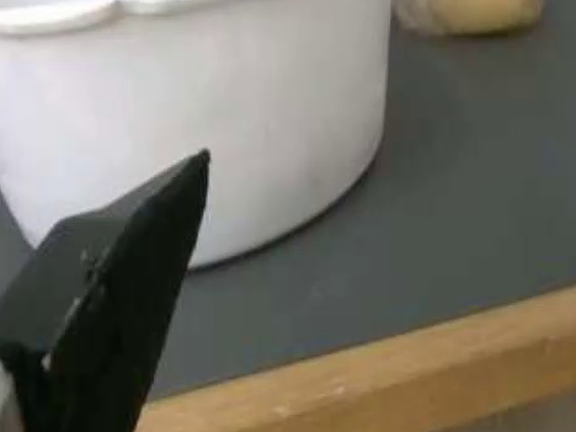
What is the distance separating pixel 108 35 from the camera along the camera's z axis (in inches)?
8.59

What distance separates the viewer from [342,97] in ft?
0.874

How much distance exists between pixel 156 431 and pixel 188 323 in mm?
42

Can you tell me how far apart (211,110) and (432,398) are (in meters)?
0.116

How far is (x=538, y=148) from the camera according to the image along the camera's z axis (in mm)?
294

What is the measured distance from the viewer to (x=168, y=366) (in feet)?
0.766

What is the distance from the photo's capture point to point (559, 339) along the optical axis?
21.2 cm

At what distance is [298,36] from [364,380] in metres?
0.103

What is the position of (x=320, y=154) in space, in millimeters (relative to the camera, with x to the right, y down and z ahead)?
(16, -21, 271)

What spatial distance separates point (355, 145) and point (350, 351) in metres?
0.091

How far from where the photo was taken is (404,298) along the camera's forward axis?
0.234 meters

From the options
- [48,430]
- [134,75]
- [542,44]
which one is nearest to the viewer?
[48,430]

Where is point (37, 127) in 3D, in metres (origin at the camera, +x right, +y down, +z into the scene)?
(-0.093, -0.026, 0.245)

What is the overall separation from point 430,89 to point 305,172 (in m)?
0.137

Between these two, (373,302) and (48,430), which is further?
(373,302)

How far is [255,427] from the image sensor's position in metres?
0.210

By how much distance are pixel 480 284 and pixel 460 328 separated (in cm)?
2.0

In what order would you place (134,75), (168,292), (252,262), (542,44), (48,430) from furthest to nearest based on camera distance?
(542,44), (252,262), (134,75), (168,292), (48,430)

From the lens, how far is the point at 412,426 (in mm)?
216

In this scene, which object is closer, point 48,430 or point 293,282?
point 48,430

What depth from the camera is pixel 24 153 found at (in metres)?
0.257

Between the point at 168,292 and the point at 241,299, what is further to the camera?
the point at 241,299

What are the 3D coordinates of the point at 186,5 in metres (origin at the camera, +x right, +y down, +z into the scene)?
(-0.034, -0.054, 0.213)
